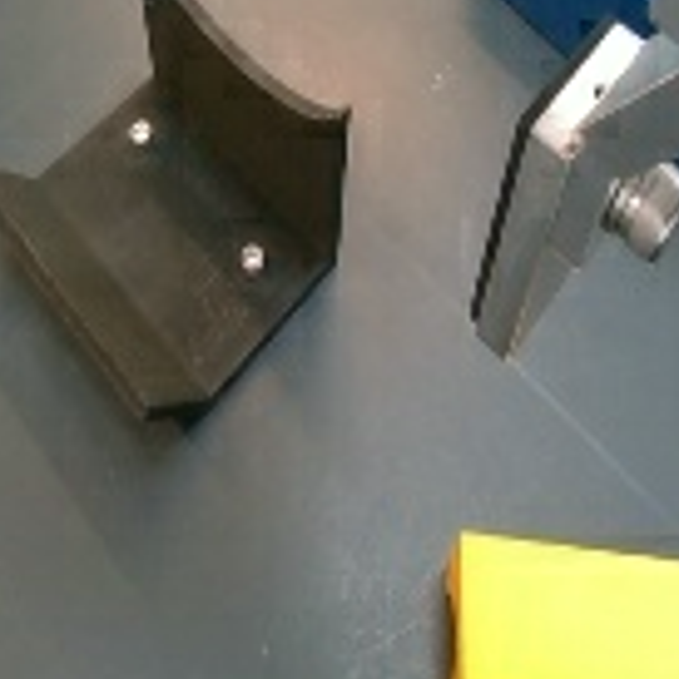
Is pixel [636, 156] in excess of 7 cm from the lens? Yes.
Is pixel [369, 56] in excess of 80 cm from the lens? No.
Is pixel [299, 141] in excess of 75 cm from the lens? No.
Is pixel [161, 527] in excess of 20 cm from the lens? Yes.
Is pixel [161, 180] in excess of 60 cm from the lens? No.
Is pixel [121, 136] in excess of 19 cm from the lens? Yes.
